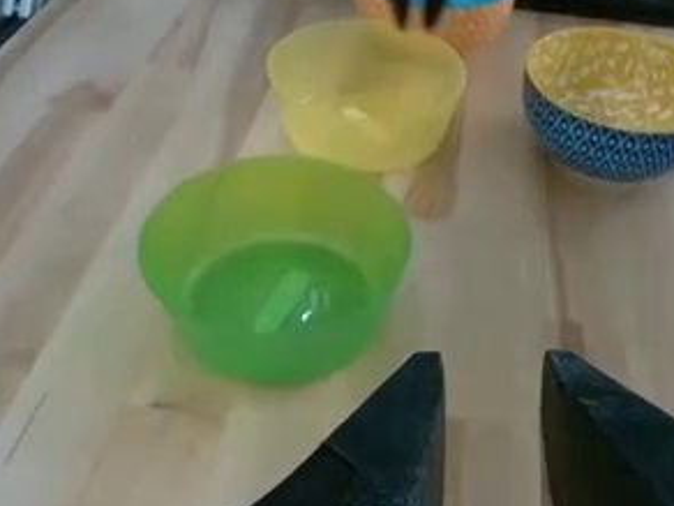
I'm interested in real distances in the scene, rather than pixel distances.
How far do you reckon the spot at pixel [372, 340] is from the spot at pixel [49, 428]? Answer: approximately 13.8 cm
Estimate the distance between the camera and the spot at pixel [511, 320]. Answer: approximately 36.1 cm
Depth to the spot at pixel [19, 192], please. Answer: approximately 42.6 cm
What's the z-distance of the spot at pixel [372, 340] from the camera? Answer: approximately 34.9 cm
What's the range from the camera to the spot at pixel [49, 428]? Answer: approximately 31.7 cm
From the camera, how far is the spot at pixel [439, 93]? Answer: approximately 46.3 cm
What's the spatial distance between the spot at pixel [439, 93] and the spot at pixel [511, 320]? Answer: approximately 16.7 cm
